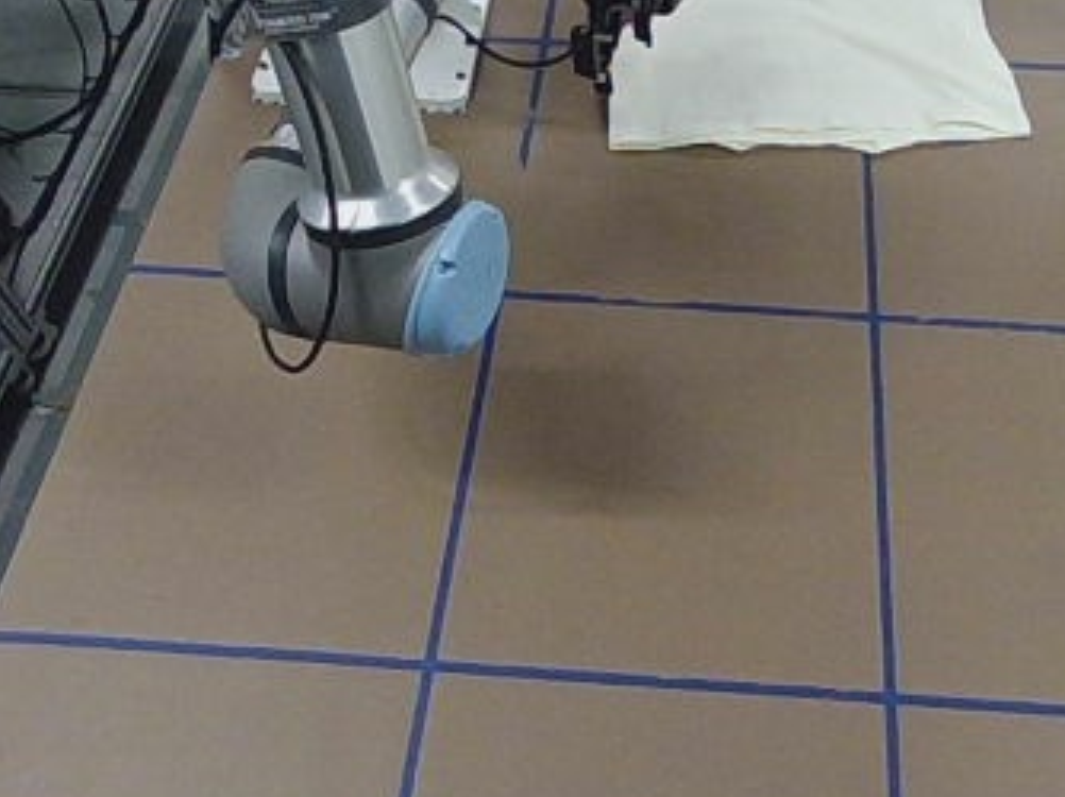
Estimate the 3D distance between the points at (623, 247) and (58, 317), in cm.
146.4
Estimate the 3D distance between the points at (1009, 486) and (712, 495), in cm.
28.3
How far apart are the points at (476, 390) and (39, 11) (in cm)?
200.3
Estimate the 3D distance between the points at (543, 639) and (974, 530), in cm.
40.9
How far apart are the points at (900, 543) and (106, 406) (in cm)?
78.3
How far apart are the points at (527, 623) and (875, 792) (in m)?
0.325
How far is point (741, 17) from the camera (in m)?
1.492
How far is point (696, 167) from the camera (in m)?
1.359
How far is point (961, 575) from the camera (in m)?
1.071
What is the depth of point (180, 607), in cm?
105.3
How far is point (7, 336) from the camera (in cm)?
209.3
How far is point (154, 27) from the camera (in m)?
2.568
